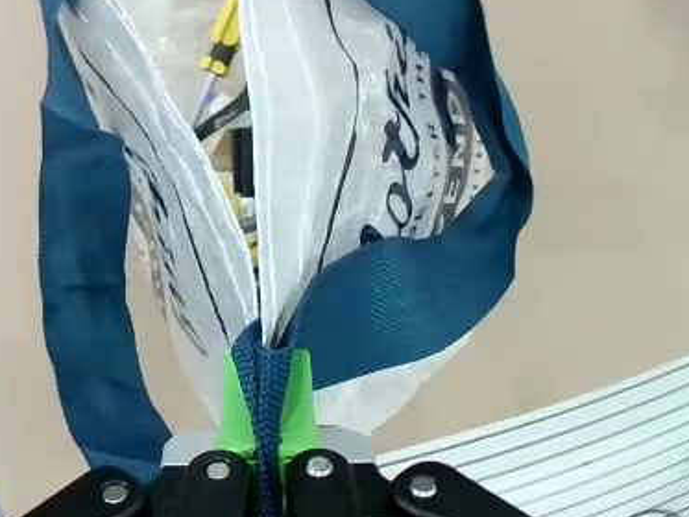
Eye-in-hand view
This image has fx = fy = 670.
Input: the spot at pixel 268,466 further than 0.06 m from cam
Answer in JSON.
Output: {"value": true}
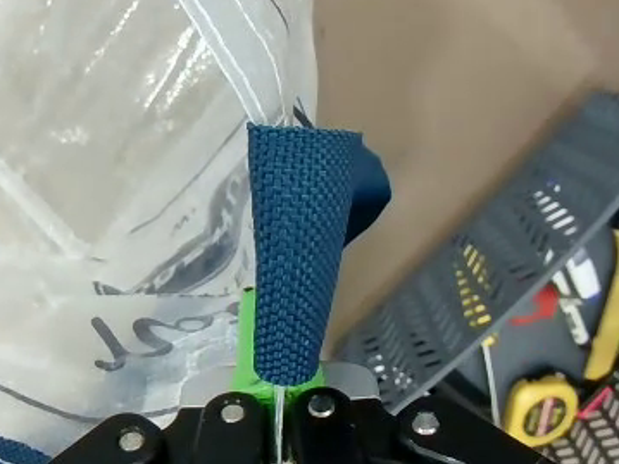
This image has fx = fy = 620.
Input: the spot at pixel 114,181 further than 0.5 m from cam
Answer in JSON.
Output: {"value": false}
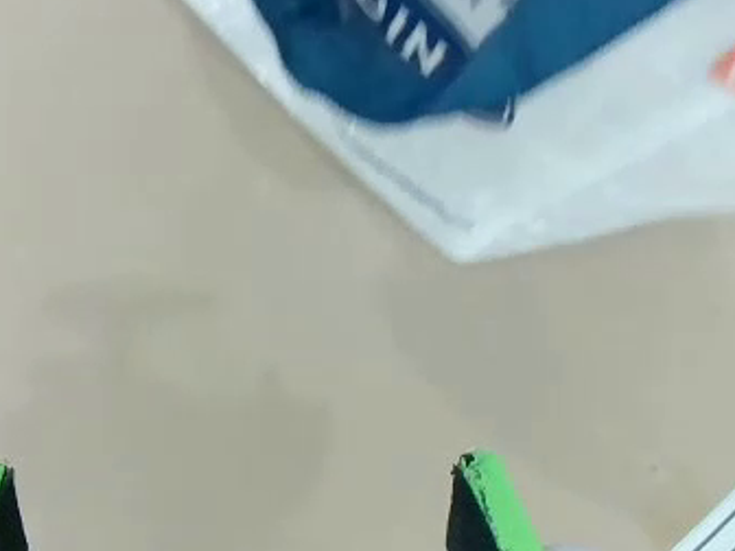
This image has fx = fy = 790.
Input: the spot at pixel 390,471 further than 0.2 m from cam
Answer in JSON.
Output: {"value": true}
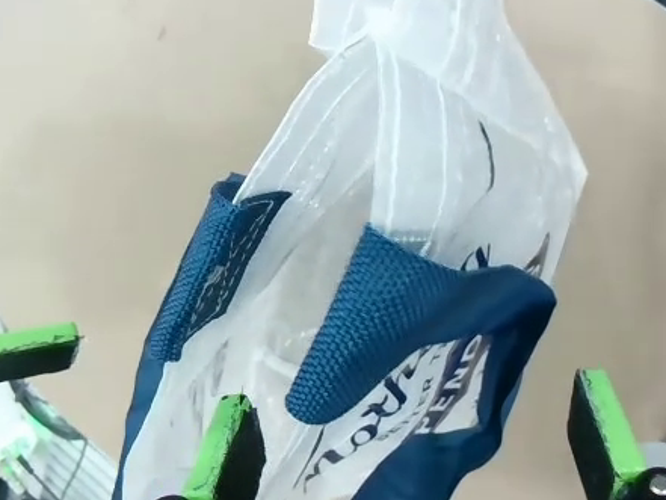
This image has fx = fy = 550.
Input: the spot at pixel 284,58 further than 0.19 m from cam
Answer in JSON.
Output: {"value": true}
